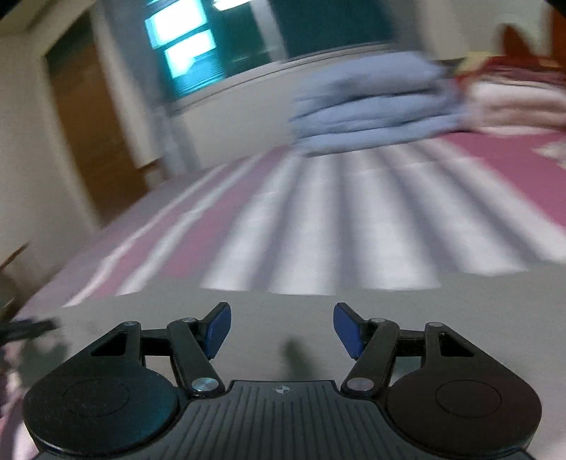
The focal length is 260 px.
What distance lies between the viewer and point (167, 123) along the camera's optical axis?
1499 mm

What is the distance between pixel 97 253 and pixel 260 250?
61.7 cm

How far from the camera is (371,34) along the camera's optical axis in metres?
1.20

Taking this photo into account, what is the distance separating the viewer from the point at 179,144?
5.218 ft

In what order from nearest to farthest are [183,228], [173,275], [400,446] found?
1. [400,446]
2. [173,275]
3. [183,228]

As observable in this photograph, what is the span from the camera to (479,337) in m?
0.15

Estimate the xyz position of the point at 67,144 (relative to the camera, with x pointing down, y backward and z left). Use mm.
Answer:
(-928, -1693, 2000)

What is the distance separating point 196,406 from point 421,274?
243mm

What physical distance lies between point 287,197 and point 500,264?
39.6 centimetres

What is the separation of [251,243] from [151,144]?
1.73m

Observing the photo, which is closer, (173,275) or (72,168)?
(173,275)

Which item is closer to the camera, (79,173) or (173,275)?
(173,275)

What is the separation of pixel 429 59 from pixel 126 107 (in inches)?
76.15

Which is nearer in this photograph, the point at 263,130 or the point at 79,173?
the point at 263,130

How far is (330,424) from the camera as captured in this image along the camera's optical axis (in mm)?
43

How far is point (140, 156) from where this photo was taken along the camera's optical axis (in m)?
1.72

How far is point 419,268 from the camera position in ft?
0.80

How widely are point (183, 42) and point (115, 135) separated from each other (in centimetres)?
88.2

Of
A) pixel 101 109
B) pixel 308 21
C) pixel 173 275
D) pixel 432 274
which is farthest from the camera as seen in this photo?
pixel 101 109

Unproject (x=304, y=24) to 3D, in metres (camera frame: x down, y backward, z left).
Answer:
(-1.382, -1.228, -0.132)

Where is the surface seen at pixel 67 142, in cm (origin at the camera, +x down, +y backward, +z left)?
(-94.5, -168.0, 199.8)

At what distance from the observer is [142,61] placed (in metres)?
1.26

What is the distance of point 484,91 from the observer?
483 mm
